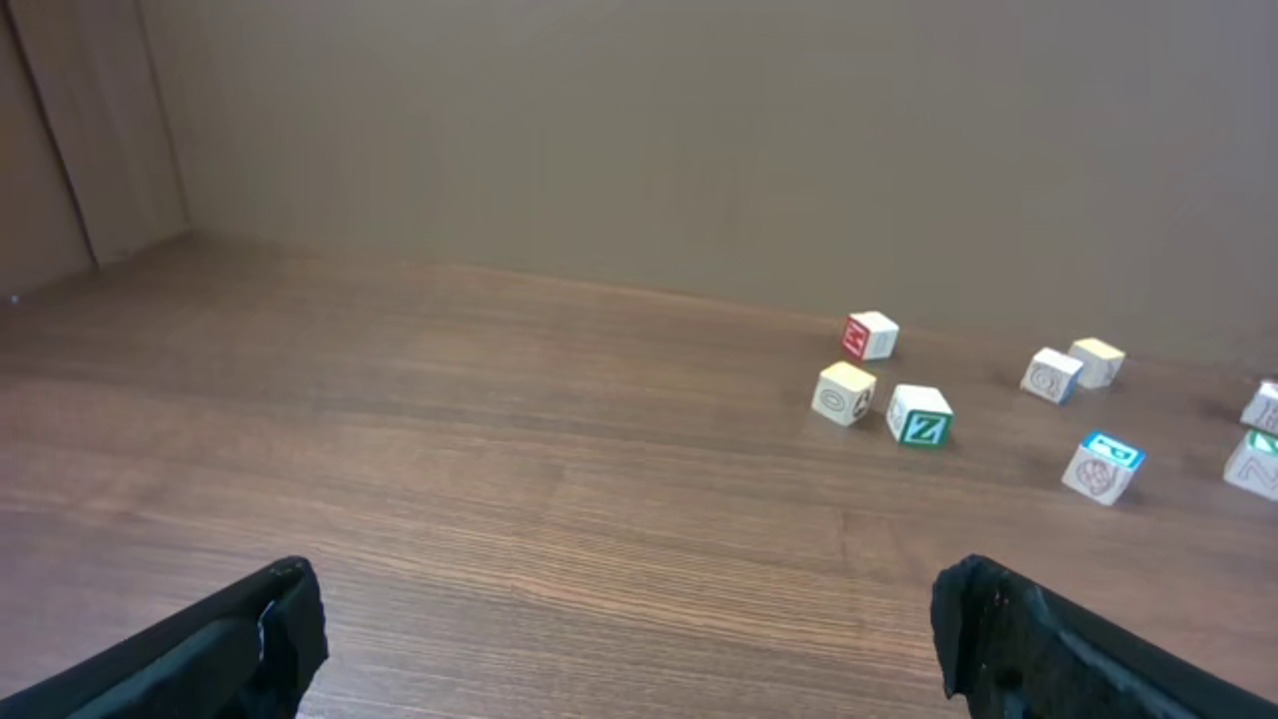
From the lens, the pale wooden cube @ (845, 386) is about 446 millimetres away.
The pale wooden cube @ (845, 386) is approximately 36 millimetres in width.
